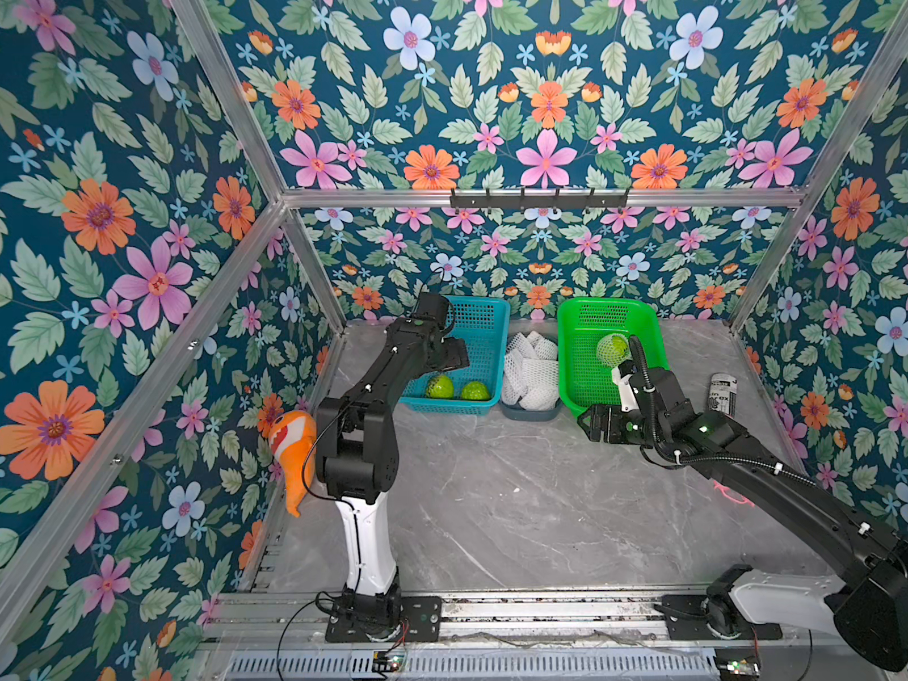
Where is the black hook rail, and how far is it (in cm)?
(522, 200), 93.5 cm
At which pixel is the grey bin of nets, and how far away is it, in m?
(511, 412), 1.011 m
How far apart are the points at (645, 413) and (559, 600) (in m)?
0.417
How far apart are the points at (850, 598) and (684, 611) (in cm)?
39.0
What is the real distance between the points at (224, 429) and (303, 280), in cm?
44.5
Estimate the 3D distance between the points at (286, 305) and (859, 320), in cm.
126.0
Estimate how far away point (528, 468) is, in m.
0.942
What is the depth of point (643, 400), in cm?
61.4
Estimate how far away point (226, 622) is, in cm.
76.5
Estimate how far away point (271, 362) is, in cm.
96.0
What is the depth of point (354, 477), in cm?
54.3
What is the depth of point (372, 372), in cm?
60.6
